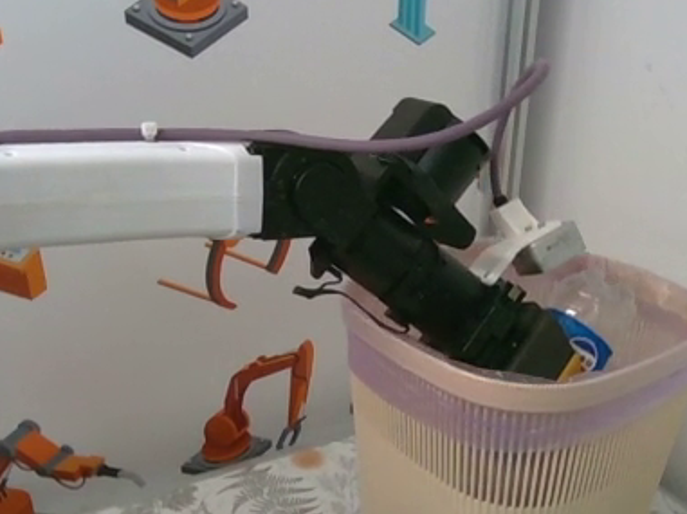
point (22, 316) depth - 73.4 cm
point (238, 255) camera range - 83.3 cm
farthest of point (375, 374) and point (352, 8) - point (352, 8)
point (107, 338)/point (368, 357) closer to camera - point (368, 357)
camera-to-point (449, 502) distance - 51.6 cm
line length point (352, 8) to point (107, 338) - 45.6 cm
